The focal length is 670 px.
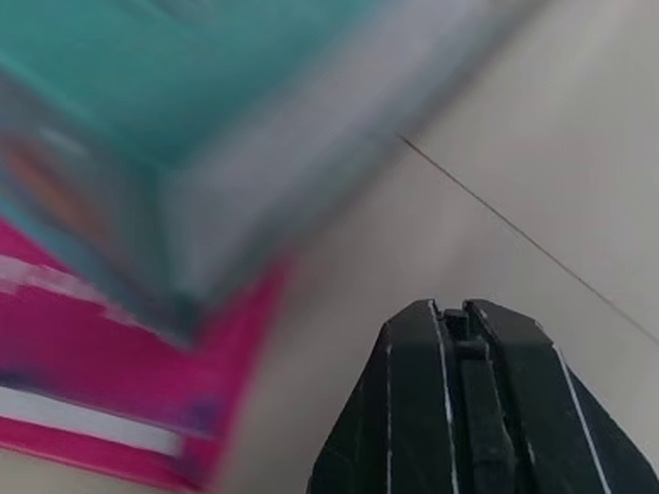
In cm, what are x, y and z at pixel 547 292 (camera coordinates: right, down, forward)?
(5.3, 1.1, 15.9)

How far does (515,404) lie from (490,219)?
105 millimetres

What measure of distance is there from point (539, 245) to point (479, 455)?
112 mm

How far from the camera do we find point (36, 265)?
0.116 metres

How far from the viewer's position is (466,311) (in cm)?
8.8

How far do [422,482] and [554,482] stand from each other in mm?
12

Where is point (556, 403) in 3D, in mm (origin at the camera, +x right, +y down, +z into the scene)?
(23, 16, 66)

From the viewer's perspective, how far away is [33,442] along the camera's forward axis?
112mm

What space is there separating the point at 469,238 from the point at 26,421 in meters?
0.102

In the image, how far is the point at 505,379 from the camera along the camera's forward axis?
69 mm

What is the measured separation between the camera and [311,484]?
0.206 ft

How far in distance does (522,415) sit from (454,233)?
10.1 centimetres

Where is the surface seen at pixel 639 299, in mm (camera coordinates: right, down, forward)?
(77, 13, 162)

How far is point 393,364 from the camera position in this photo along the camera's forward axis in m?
0.071

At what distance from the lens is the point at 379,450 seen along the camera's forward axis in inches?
2.45

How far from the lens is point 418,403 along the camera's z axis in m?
0.066

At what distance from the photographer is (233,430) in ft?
0.394
